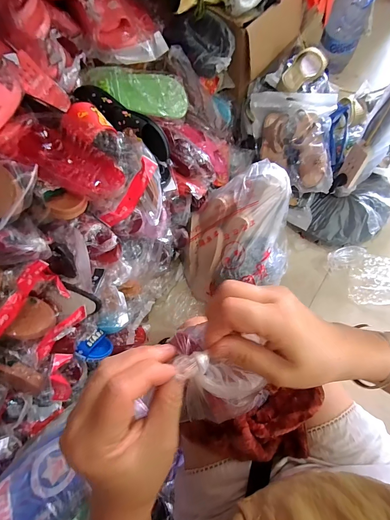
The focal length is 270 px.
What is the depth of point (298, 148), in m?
0.881
